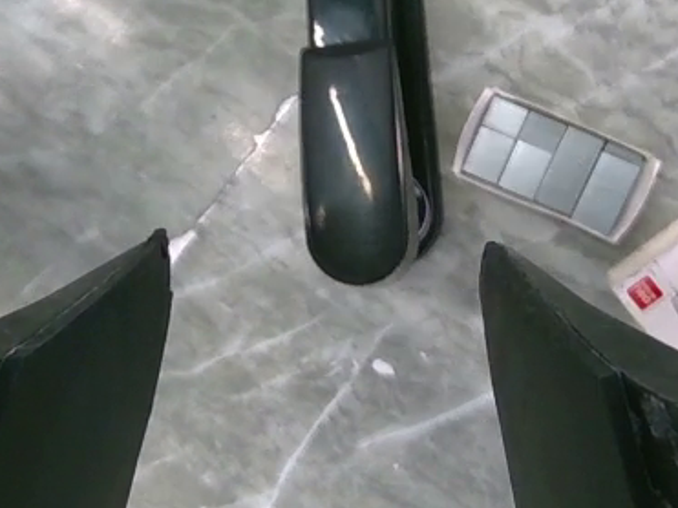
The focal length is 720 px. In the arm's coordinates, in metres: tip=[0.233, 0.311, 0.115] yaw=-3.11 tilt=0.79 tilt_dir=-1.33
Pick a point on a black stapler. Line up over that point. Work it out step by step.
Black stapler: at (364, 90)
Spot straight below the gripper: (357, 226)
Offset right in the image ≈ 0.000 m
Offset up in the image ≈ 0.035 m
Image right, in the arm's axes = (cos(yaw), sin(yaw)) = (cos(-3.11), sin(-3.11)) = (-1.000, -0.032)
Image up, in the arm's axes = (-sin(yaw), cos(yaw)) = (0.032, -1.000)
Move = offset right × image right + offset up × image up = 0.000 × (-1.000, -0.032) + 0.035 × (0.032, -1.000) = (0.001, -0.035) m
New position = tip + move = (0.233, 0.311) + (0.001, -0.035) = (0.234, 0.276) m
Length of the move = √(0.001² + (-0.035)²) = 0.035 m
Already lined up (within 0.02 m)? 0.035 ≥ 0.02, so no
